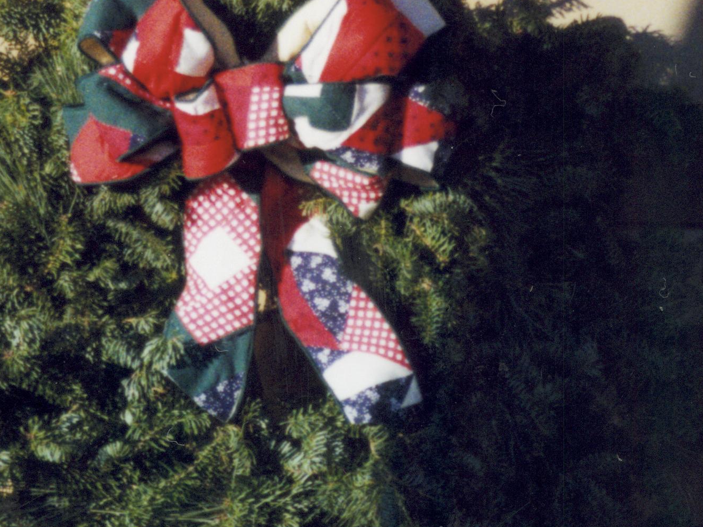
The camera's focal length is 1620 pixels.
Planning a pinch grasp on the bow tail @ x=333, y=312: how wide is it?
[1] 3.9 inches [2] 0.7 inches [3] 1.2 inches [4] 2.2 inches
4
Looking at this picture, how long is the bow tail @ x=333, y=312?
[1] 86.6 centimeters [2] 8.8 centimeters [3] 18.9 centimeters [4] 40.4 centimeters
3
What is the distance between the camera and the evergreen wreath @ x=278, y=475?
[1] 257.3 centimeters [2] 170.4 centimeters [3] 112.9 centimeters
3
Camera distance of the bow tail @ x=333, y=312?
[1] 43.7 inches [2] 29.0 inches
1
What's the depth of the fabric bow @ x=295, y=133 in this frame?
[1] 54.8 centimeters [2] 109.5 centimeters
2
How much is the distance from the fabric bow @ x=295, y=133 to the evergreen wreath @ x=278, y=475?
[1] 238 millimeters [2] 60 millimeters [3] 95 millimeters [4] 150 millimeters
1
